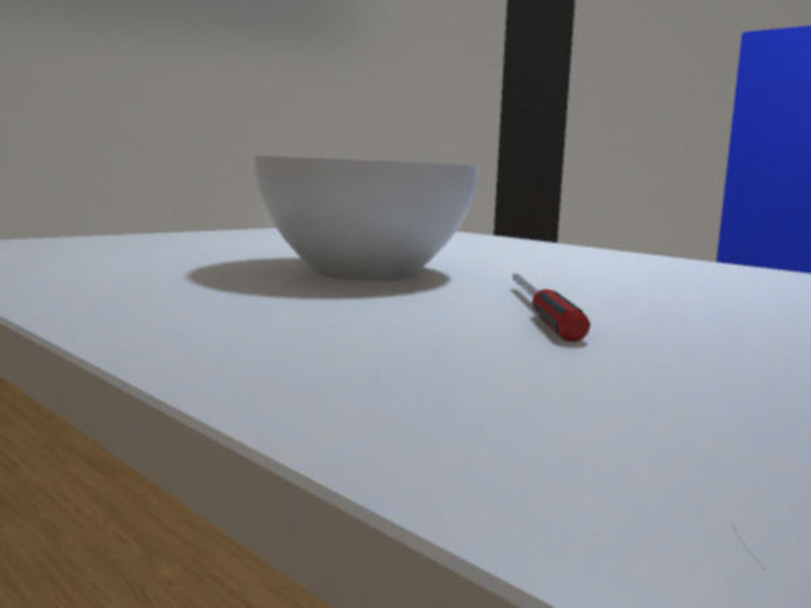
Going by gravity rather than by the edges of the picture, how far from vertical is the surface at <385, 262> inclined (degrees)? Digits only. 43
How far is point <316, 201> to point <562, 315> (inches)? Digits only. 7.0
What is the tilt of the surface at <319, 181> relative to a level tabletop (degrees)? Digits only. 80
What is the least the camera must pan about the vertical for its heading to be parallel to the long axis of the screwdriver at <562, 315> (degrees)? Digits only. 2
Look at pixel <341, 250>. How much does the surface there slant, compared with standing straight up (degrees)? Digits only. 39
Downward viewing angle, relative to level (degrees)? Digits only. 11
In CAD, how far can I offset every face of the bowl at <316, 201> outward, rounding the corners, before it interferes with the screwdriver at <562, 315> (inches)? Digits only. 2.0
